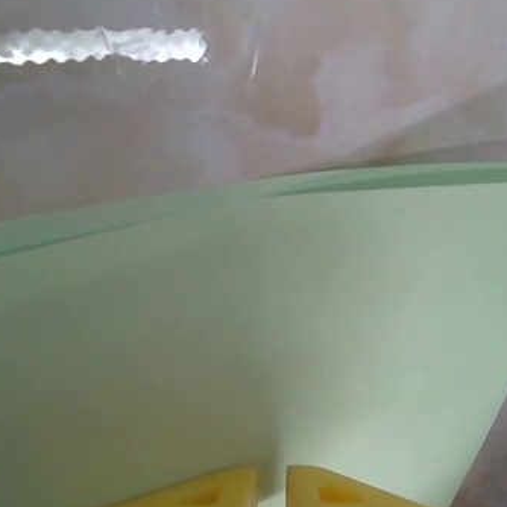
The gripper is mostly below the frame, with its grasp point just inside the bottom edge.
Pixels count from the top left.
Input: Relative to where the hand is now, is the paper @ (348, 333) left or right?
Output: right
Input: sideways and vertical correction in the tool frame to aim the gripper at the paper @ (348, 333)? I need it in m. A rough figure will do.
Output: 0.01 m to the right / 0.02 m up
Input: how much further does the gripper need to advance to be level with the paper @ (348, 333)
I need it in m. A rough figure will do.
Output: 0.01 m
